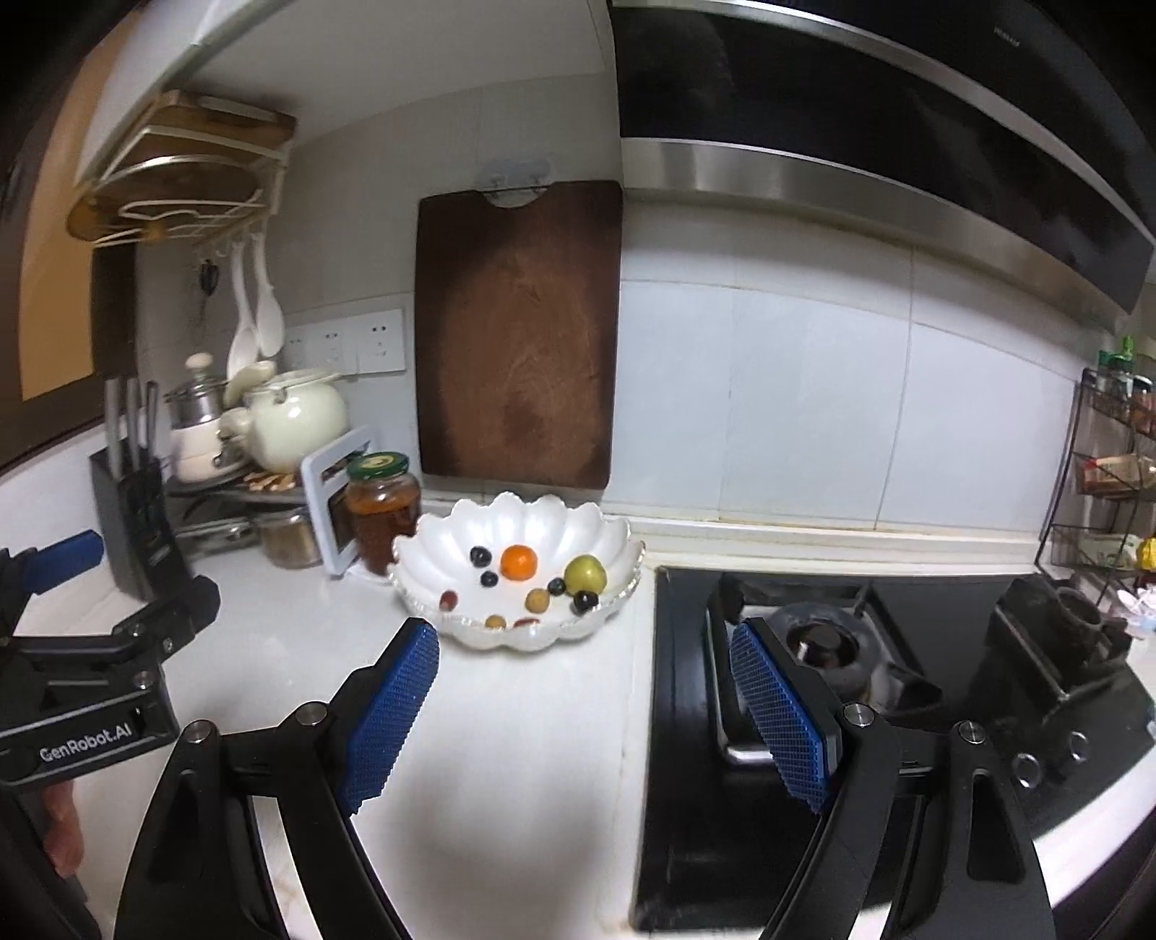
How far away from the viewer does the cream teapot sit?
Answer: 18.6 inches.
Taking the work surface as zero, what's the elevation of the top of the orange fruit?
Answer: 1.6 inches.
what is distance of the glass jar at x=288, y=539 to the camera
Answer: 20.0 inches.
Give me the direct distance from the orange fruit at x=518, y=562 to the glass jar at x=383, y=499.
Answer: 7.1 inches.
